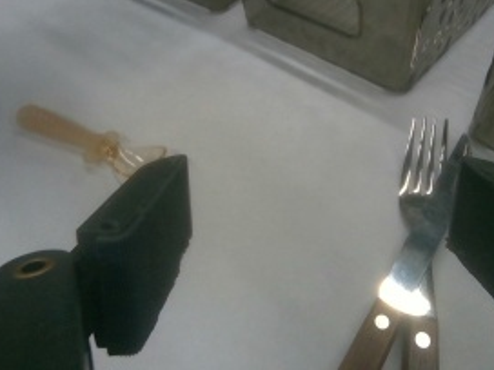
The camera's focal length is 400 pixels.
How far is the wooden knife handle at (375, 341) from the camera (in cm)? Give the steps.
Physical size ≈ 1.3 cm
Endpoints: (359, 333), (389, 349)
Size in pixels = √((389 − 359)² + (349 − 333)²) = 34 px
Distance from the camera = focal length × physical size ÷ size in pixels = 400 × 1.3 ÷ 34 = 15.3 cm
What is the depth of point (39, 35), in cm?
35.1
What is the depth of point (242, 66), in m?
0.294
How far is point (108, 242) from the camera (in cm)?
6.3
